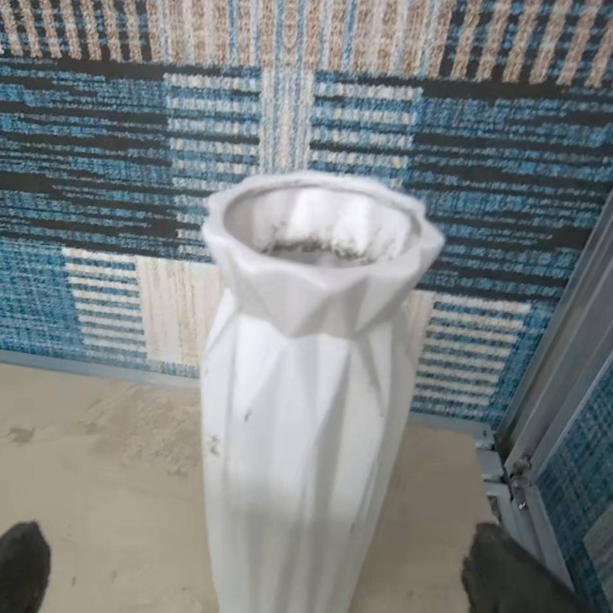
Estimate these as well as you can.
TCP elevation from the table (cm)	20
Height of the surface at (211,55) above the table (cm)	25
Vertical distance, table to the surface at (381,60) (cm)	26
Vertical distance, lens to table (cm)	30
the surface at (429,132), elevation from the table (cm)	22
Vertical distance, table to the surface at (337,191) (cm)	24
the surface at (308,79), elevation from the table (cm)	24
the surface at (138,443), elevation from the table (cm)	0
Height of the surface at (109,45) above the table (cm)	26
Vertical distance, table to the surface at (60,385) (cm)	0
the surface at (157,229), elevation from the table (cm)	13
